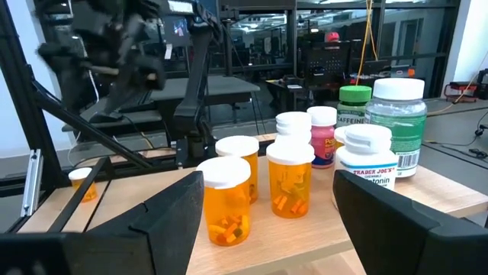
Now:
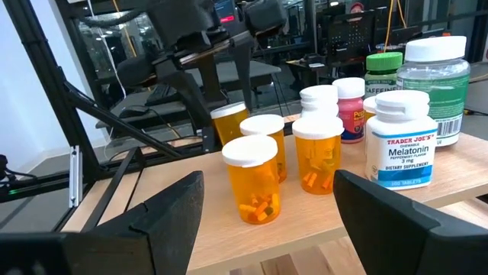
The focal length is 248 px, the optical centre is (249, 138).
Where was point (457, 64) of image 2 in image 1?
[416, 104]
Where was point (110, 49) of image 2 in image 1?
[87, 48]
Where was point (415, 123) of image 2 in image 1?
[379, 156]
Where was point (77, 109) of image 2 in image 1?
[43, 110]
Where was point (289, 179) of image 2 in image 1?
[260, 200]
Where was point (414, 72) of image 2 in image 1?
[380, 107]
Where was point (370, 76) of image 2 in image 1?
[343, 106]
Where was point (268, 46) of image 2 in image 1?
[249, 64]
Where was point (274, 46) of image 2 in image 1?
[255, 64]
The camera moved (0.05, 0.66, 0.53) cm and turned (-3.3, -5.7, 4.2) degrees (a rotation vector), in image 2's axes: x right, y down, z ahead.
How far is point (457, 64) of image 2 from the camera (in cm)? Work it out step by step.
In image 1: (416, 104)
Lens distortion: small
With the camera's turn undone = (416, 104) rotated by (3.3, 5.7, -4.2) degrees = (453, 72)
Disparity in y = 72 - 64 = 8 px, too small to triangulate
Estimated depth ≈ 24.0 cm
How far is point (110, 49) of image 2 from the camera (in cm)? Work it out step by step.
In image 1: (87, 48)
Lens distortion: small
With the camera's turn undone = (87, 48) rotated by (3.3, 5.7, -4.2) degrees = (111, 48)
Disparity in x = 111 - 110 = 1 px, too small to triangulate
Estimated depth ≈ 315.3 cm
